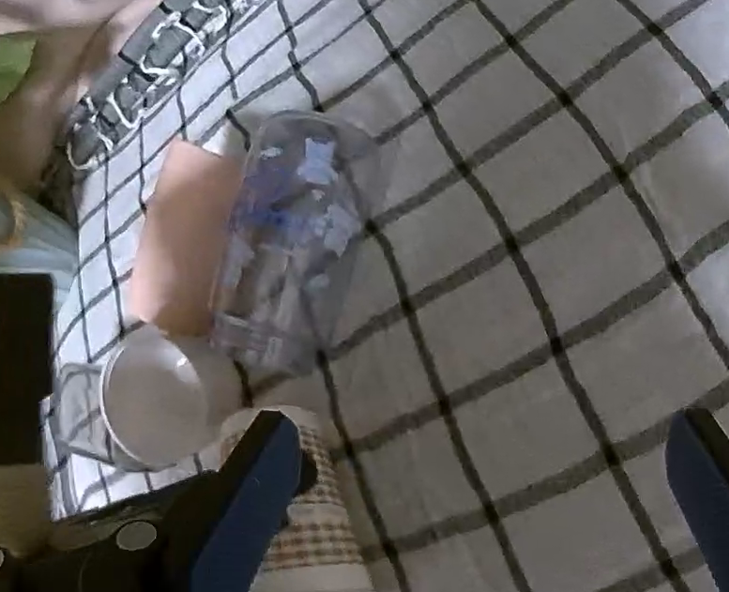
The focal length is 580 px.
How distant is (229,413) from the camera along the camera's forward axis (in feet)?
1.014

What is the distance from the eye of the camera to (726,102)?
20.4 cm

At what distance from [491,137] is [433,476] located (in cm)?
16.4

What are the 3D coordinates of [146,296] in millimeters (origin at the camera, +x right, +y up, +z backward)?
(-128, -1, -322)

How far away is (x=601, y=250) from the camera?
226 mm

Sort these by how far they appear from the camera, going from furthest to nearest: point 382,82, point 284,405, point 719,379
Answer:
point 382,82
point 284,405
point 719,379

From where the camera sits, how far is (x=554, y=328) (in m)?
0.231

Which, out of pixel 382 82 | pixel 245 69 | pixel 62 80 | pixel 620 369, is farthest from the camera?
pixel 62 80

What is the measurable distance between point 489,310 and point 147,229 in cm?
20.3

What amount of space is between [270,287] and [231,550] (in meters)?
0.176

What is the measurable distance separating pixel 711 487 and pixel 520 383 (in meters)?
0.154

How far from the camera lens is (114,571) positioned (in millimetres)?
72

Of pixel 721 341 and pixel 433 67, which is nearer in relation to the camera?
pixel 721 341

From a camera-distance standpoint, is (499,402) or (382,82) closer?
(499,402)

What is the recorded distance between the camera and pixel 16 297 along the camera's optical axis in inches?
5.64

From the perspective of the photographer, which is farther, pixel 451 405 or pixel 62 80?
pixel 62 80

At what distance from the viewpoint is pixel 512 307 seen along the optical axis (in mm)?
245

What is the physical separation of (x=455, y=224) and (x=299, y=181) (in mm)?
77

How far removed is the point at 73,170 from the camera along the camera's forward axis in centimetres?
54.9

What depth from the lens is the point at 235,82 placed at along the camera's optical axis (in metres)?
0.426

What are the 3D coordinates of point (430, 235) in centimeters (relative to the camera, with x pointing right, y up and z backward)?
(3.2, 3.0, -28.1)

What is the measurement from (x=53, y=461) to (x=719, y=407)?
1.698ft

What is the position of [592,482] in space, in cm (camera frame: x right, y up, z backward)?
(8.6, -7.5, -20.6)
